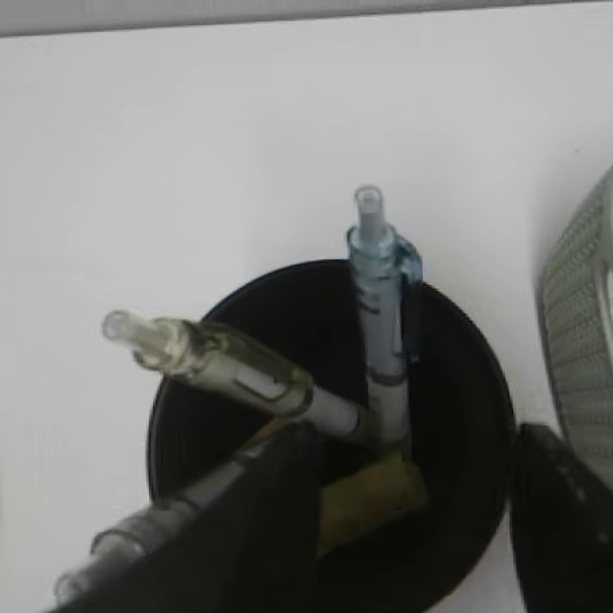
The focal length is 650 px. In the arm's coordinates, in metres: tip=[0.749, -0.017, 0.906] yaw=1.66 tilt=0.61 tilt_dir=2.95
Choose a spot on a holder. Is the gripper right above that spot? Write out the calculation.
Holder: at (497, 386)
Spot straight below the gripper: (363, 468)
Gap right in the image ≈ 0.027 m
Gap up in the image ≈ 0.021 m
Image right, in the arm's axes = (cos(yaw), sin(yaw)) = (cos(1.66), sin(1.66)) = (-0.089, 0.996)
Image up, in the arm's axes = (-sin(yaw), cos(yaw)) = (-0.996, -0.089)
Move = gap right × image right + gap up × image up = 0.027 × (-0.089, 0.996) + 0.021 × (-0.996, -0.089) = (-0.023, 0.025) m
Goal = tip + move = (0.749, -0.017) + (-0.023, 0.025) = (0.726, 0.008) m
Length of the move = √((-0.023)² + 0.025²) = 0.034 m
Lined up (within 0.02 m)? 0.034 ≥ 0.02, so no
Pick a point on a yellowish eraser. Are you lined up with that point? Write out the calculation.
Yellowish eraser: at (368, 493)
Spot straight below the gripper: (363, 468)
Gap right in the image ≈ 0.001 m
Gap up in the image ≈ -0.007 m
Image right, in the arm's axes = (cos(yaw), sin(yaw)) = (cos(1.66), sin(1.66)) = (-0.089, 0.996)
Image up, in the arm's axes = (-sin(yaw), cos(yaw)) = (-0.996, -0.089)
Move = gap right × image right + gap up × image up = 0.001 × (-0.089, 0.996) + (-0.007) × (-0.996, -0.089) = (0.007, 0.002) m
Goal = tip + move = (0.749, -0.017) + (0.007, 0.002) = (0.756, -0.015) m
Length of the move = √(0.007² + 0.002²) = 0.007 m
Lined up (within 0.02 m)? 0.007 < 0.02, so yes
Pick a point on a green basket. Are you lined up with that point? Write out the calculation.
Green basket: at (588, 334)
Spot straight below the gripper: (363, 468)
Gap right in the image ≈ 0.070 m
Gap up in the image ≈ 0.041 m
Image right, in the arm's axes = (cos(yaw), sin(yaw)) = (cos(1.66), sin(1.66)) = (-0.089, 0.996)
Image up, in the arm's axes = (-sin(yaw), cos(yaw)) = (-0.996, -0.089)
Move = gap right × image right + gap up × image up = 0.070 × (-0.089, 0.996) + 0.041 × (-0.996, -0.089) = (-0.047, 0.066) m
Goal = tip + move = (0.749, -0.017) + (-0.047, 0.066) = (0.702, 0.049) m
Length of the move = √((-0.047)² + 0.066²) = 0.081 m
Lined up (within 0.02 m)? 0.081 ≥ 0.02, so no
